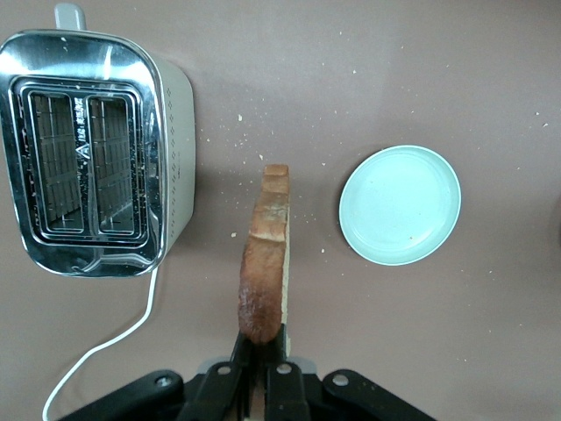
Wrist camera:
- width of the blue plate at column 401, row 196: 199 millimeters
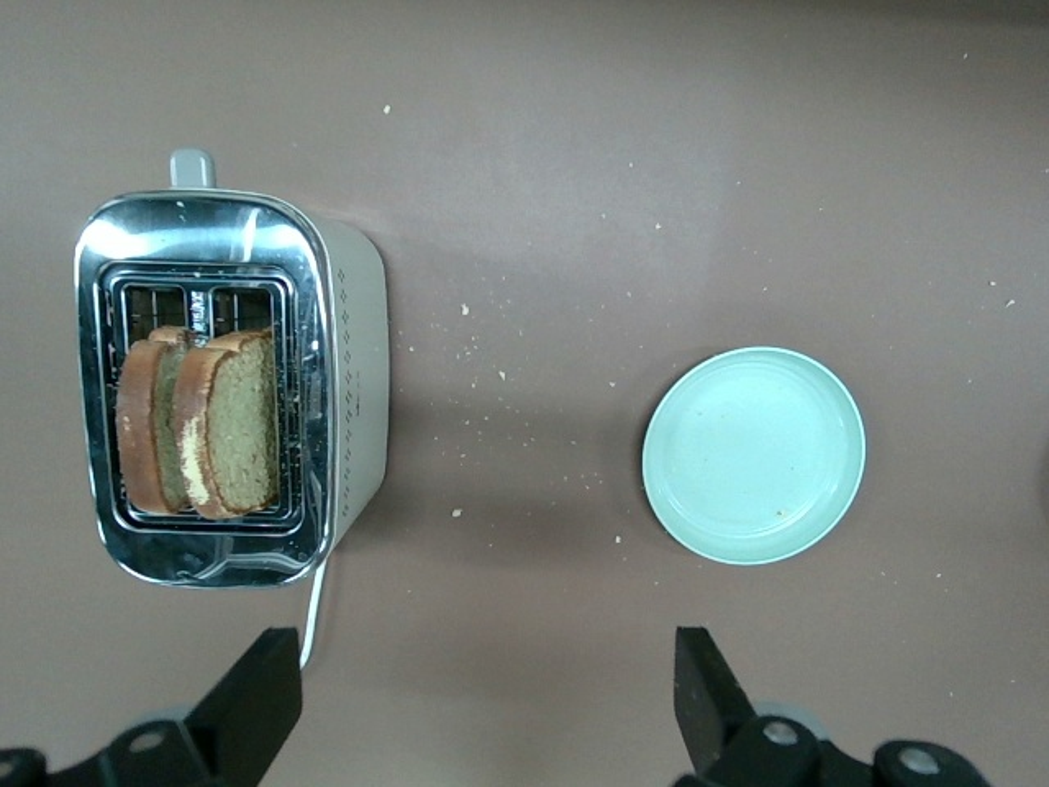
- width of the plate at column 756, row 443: 200 millimeters
